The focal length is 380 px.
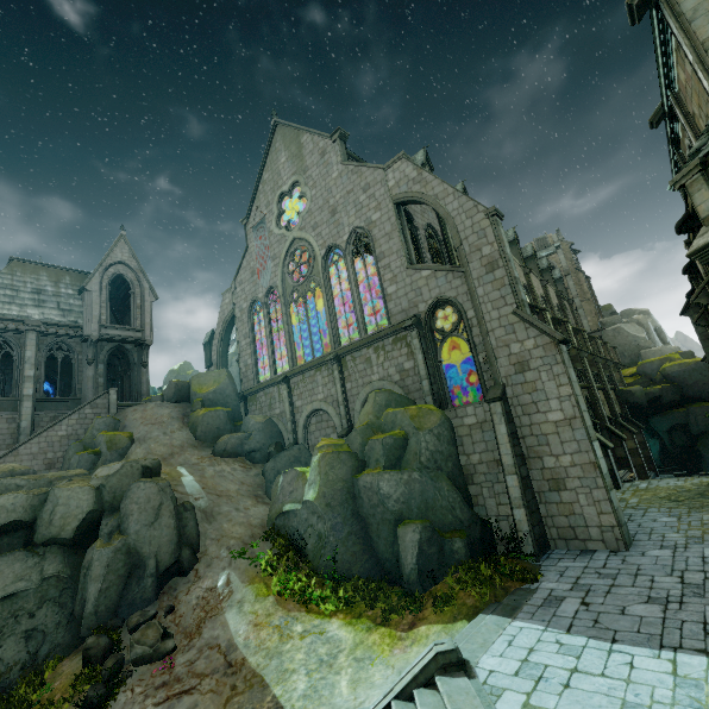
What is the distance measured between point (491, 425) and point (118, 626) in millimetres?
15176

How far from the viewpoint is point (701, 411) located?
122ft

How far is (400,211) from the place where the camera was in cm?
2119

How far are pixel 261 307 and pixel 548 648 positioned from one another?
26018 millimetres

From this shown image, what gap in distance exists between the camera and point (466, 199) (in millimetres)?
17969

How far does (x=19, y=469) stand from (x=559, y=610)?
72.1ft

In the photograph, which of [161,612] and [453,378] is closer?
[161,612]

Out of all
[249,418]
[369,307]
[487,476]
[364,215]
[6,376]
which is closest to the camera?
[487,476]

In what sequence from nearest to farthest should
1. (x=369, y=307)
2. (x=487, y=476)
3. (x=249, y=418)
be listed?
(x=487, y=476), (x=249, y=418), (x=369, y=307)

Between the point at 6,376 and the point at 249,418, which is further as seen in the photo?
the point at 6,376

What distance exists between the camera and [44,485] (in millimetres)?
16139

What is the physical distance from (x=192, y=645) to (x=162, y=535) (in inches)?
159

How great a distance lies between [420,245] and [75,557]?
22.0m

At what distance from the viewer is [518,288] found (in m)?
16.1

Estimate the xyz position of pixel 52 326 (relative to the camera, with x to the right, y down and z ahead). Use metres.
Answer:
(-21.61, -2.07, 27.42)

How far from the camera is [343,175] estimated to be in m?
24.1

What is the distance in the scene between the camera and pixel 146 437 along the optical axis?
23.4m

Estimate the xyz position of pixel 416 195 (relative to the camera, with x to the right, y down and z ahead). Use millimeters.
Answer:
(3329, -8455, 19926)

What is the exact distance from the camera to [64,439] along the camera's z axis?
24.3 m

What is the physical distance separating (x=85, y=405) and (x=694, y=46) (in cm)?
3280

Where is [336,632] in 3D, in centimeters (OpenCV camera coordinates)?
(-55, 844, 1184)

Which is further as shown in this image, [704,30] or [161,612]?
[161,612]

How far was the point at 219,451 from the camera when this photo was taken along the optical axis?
2259cm
